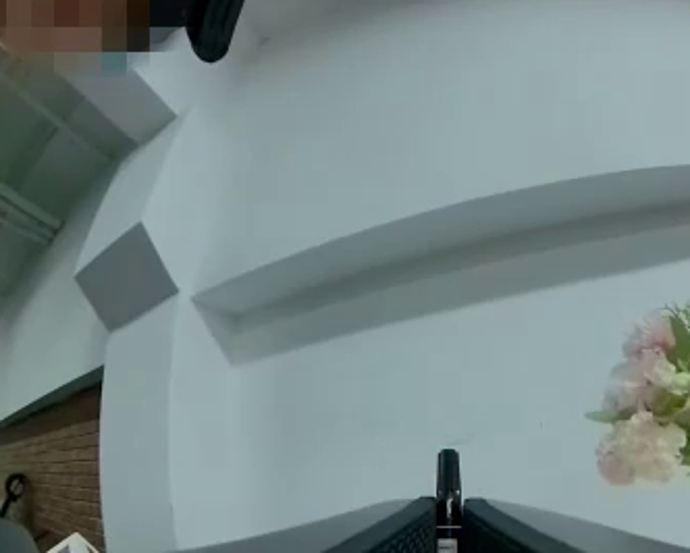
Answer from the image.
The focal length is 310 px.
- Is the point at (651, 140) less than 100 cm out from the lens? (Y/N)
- Y
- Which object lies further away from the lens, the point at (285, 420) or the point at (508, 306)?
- the point at (285, 420)
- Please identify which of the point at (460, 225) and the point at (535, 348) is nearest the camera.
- the point at (535, 348)
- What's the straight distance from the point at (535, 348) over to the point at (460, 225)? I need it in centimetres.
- 30.7 cm
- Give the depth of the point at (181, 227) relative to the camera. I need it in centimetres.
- 90.7 cm
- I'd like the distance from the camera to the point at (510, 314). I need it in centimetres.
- 59.0 cm
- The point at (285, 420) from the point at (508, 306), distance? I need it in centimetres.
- 58.6 cm
